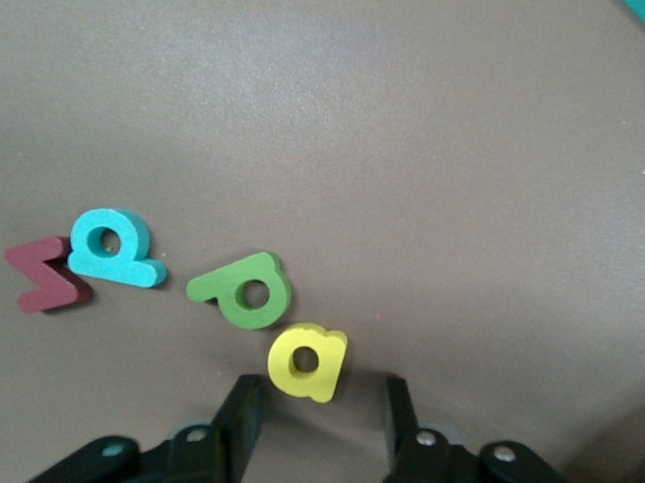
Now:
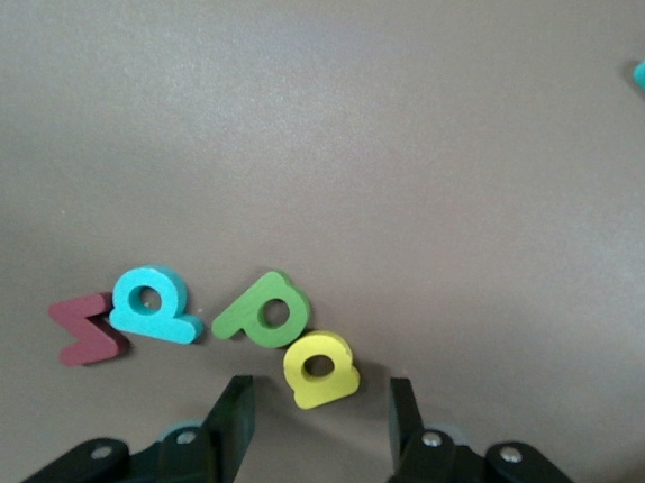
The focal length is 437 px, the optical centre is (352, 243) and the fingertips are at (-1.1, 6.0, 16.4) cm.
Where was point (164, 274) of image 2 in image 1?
[124, 215]
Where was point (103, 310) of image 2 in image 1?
[62, 253]
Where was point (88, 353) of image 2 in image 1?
[47, 298]
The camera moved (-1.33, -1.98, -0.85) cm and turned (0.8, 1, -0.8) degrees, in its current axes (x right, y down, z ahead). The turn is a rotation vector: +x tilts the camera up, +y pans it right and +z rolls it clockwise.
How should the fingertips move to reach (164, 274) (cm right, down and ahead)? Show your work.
In image 1: (124, 215)
Lens distortion: small
With the camera's turn undone = (124, 215) rotated by (-0.8, -1, 0.8) degrees = (115, 218)
Shift in y = 218 - 274 = -56 px
Pixels from centre = 218 - 243 = -25 px
Depth = (focal length * move down - pixels from centre * move ahead) / shift = (437 * (-1.98) - (-25) * (-0.85)) / (-56) = (-865.26 - 21.25) / (-56) = -886.51 / (-56) = 15.8 cm
Right of the camera = (x - centre x) * depth / focal length = (164 - 352) * 15.8 / 437 = -6.8 cm
Down from the camera = (y - centre y) * depth / focal length = (274 - 243) * 15.8 / 437 = 1.1 cm
From the fingertips = (right, down, depth) - fingertips = (-6.8, 1.1, 15.8) - (-1.1, 6.0, 16.4) = (-5.7, -4.9, -0.6) cm
Would closing now pinch that exact spot? no
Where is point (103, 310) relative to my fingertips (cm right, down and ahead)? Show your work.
In image 1: (62, 253)
Lens distortion: small
With the camera's turn undone = (62, 253) rotated by (-0.8, -1, 0.8) degrees = (51, 255)
Shift in y = 255 - 310 = -55 px
Pixels from centre = 255 - 243 = 12 px
Depth = (focal length * move down - pixels from centre * move ahead) / shift = (437 * (-1.98) - 12 * (-0.85)) / (-55) = (-865.26 - (-10.2)) / (-55) = -855.06 / (-55) = 15.5 cm
Right of the camera = (x - centre x) * depth / focal length = (103 - 352) * 15.5 / 437 = -8.8 cm
Down from the camera = (y - centre y) * depth / focal length = (310 - 243) * 15.5 / 437 = 2.4 cm
From the fingertips = (right, down, depth) - fingertips = (-8.8, 2.4, 15.5) - (-1.1, 6.0, 16.4) = (-7.7, -3.6, -0.9) cm
Would closing now pinch that exact spot? no
